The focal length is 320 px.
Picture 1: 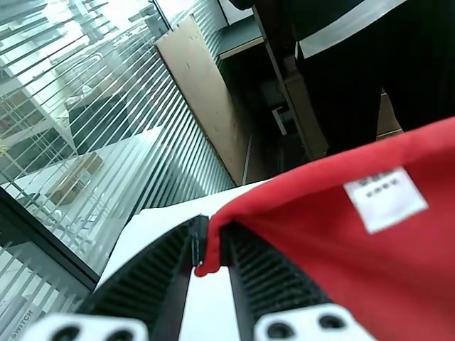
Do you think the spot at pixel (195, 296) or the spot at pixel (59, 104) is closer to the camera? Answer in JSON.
{"value": "spot at pixel (195, 296)"}
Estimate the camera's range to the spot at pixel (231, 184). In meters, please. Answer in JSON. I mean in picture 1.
{"value_m": 1.407}
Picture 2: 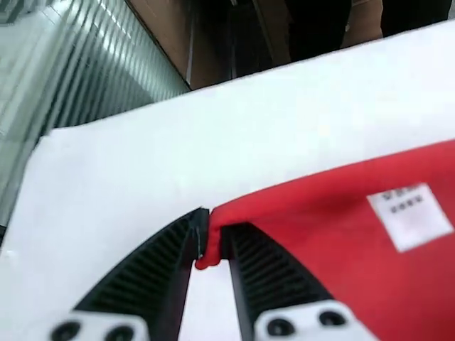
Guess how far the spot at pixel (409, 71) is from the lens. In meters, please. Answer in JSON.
{"value_m": 0.373}
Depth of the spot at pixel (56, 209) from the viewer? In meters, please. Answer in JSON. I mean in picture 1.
{"value_m": 0.661}
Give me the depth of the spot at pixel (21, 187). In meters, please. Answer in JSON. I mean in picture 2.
{"value_m": 0.515}
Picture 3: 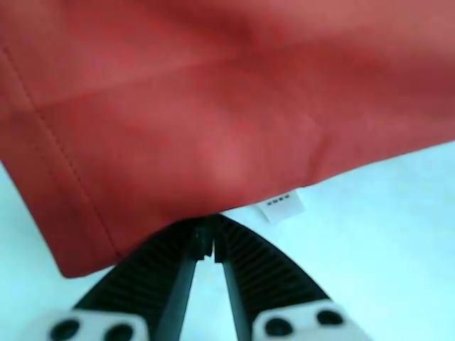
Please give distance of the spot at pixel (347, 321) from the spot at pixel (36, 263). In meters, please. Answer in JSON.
{"value_m": 0.112}
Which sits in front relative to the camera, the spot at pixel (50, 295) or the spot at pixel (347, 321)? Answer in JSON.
{"value": "spot at pixel (347, 321)"}
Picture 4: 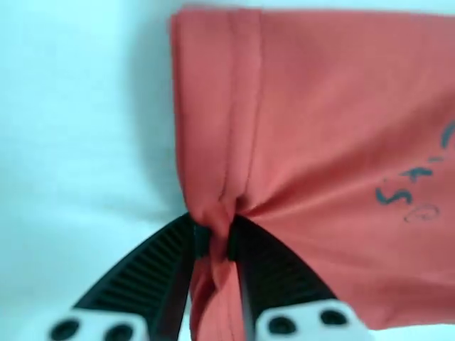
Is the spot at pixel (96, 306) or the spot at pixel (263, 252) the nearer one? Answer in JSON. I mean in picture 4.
{"value": "spot at pixel (96, 306)"}
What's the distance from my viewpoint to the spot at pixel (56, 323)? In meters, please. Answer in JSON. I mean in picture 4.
{"value_m": 0.072}
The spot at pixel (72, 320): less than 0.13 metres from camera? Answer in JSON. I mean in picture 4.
{"value": true}
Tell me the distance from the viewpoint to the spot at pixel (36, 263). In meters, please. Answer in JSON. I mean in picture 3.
{"value_m": 0.123}
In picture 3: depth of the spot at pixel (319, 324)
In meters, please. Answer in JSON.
{"value_m": 0.075}
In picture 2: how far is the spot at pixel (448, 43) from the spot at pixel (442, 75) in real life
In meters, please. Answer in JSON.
{"value_m": 0.049}
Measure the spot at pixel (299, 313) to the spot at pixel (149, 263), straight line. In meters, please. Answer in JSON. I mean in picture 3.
{"value_m": 0.048}
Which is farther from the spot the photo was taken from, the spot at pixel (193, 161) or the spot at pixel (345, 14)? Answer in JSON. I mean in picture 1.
{"value": "spot at pixel (193, 161)"}
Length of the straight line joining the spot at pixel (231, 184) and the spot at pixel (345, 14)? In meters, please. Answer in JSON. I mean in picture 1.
{"value_m": 0.831}
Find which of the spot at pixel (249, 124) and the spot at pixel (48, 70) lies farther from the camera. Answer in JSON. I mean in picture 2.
{"value": "spot at pixel (48, 70)"}
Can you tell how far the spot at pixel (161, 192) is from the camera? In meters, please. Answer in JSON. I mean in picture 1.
{"value_m": 0.970}
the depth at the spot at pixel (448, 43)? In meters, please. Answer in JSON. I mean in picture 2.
{"value_m": 0.372}
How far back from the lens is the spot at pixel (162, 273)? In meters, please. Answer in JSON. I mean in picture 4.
{"value_m": 0.096}
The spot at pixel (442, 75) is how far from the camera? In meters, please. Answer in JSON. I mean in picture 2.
{"value_m": 0.357}
